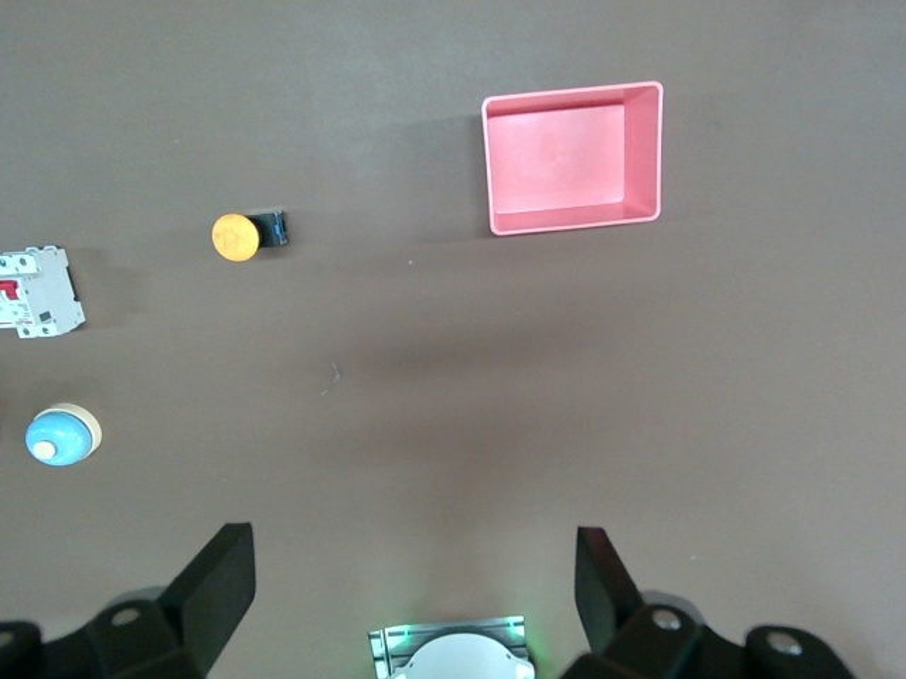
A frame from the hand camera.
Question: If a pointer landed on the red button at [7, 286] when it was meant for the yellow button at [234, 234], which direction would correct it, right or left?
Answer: Right.

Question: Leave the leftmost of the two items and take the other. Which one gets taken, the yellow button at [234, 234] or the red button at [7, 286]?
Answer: The yellow button.

